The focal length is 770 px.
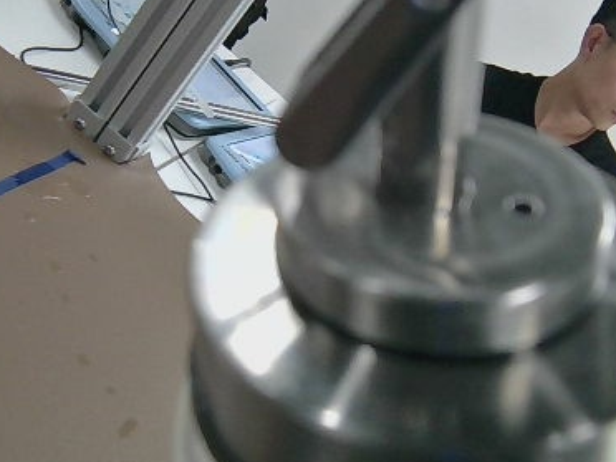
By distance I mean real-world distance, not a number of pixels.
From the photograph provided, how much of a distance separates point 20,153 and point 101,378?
201 millimetres

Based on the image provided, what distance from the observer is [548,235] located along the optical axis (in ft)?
0.450

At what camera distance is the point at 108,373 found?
1.564ft

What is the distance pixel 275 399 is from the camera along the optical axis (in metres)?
0.131

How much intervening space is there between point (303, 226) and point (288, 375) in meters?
0.027

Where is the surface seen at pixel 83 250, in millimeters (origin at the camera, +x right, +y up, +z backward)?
(-157, -14, -542)

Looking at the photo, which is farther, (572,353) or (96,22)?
(96,22)

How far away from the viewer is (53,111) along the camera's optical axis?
0.636 meters

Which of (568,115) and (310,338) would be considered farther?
(568,115)

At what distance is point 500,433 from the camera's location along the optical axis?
12.4cm

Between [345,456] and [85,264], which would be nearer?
[345,456]

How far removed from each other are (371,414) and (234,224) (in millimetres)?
50

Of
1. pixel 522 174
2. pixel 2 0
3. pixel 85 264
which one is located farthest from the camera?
pixel 2 0

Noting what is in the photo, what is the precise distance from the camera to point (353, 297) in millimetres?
131

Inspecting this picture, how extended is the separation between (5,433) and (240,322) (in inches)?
12.26

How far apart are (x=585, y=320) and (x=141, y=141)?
535 millimetres

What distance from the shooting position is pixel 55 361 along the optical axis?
0.456 metres

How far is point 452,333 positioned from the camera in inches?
5.04

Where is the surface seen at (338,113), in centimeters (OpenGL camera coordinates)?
(0.5, 1.9, -12.3)

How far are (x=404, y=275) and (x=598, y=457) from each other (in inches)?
1.73

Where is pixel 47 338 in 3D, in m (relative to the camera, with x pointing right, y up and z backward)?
(-0.156, -0.064, -0.465)

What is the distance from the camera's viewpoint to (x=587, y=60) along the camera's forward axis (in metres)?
1.404

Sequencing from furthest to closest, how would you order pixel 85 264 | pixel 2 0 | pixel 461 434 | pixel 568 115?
pixel 568 115 > pixel 2 0 > pixel 85 264 > pixel 461 434
